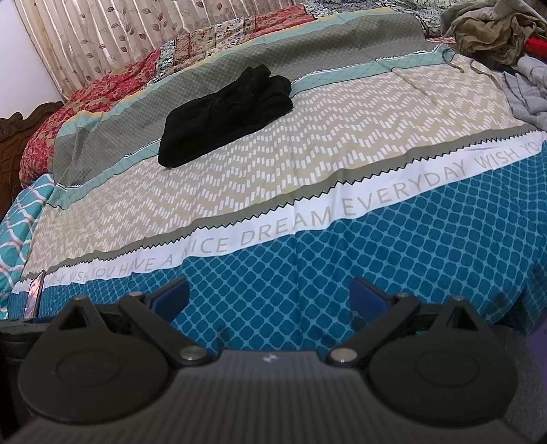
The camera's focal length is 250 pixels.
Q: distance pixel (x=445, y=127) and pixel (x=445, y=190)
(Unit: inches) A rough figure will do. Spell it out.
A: Four inches
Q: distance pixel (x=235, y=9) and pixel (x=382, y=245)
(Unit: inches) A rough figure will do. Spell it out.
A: Fifty-five inches
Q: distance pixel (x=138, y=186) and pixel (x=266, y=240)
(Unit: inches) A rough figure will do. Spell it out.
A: Fourteen inches
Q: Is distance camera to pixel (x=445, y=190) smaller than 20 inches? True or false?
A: True
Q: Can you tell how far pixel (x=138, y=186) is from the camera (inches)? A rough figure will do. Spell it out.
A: Eighteen inches
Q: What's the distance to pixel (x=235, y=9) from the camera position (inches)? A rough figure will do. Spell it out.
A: Thirty-nine inches
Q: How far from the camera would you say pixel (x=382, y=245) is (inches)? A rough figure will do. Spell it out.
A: Eight inches
